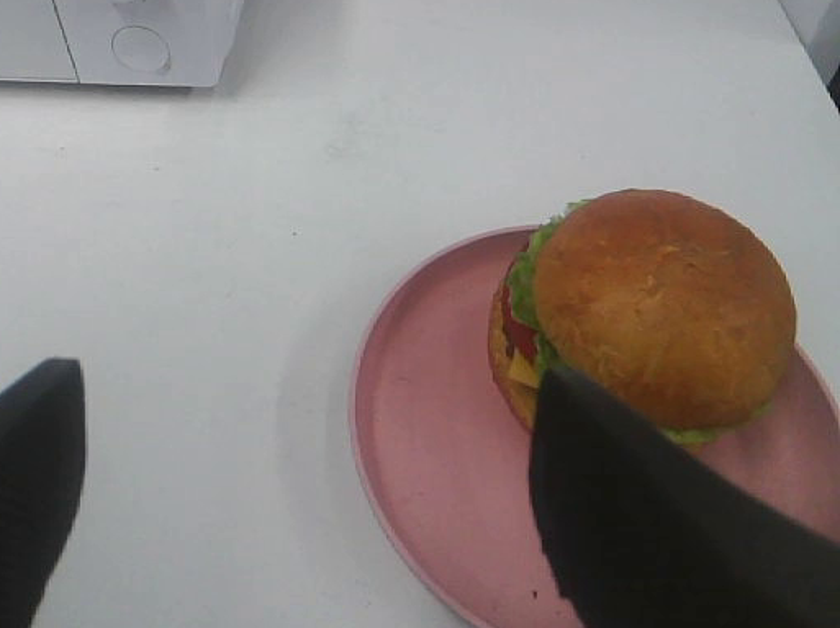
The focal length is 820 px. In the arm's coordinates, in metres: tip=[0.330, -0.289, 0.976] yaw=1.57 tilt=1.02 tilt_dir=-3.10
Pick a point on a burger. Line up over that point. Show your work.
Burger: pixel (644, 313)
Where the gripper would land: below the picture
Offset right in the picture ≈ 0.117 m
Offset up in the picture ≈ 0.105 m
Picture right, in the arm's axes = (cos(yaw), sin(yaw)) = (cos(1.57), sin(1.57)) = (0.001, 1.000)
Picture up, in the arm's axes = (-sin(yaw), cos(yaw)) = (-1.000, 0.001)
Move = offset right * picture right + offset up * picture up = 0.117 * (0.001, 1.000) + 0.105 * (-1.000, 0.001) = (-0.105, 0.117) m
Goal = tip + move = (0.330, -0.289) + (-0.105, 0.117) = (0.225, -0.172) m
Distance to move = sqrt((-0.105)^2 + 0.117^2) = 0.157 m
Lined up already (within 0.02 m)? 0.157 >= 0.02, so no
